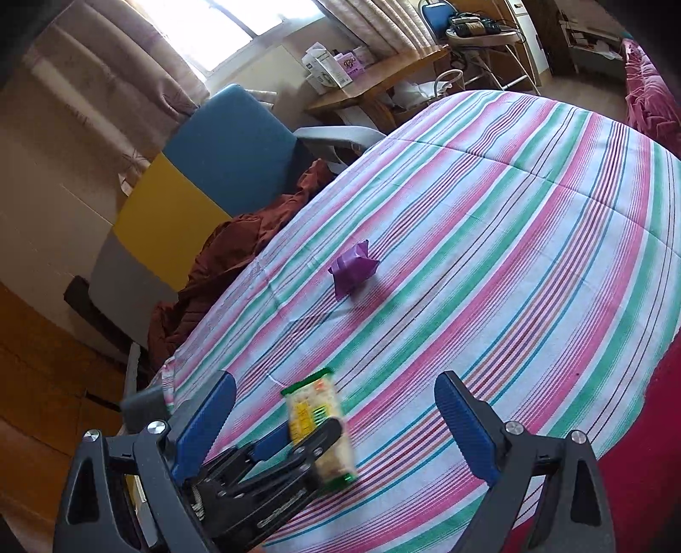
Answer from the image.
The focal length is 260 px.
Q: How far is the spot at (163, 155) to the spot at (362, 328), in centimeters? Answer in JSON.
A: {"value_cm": 98}
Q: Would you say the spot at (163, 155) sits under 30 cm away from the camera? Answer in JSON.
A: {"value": false}
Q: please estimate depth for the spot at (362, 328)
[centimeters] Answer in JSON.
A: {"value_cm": 25}
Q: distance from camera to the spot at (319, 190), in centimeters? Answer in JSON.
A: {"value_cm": 56}
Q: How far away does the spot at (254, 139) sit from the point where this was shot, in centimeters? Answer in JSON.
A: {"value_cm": 78}
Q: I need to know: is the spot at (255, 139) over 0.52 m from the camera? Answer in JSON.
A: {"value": true}
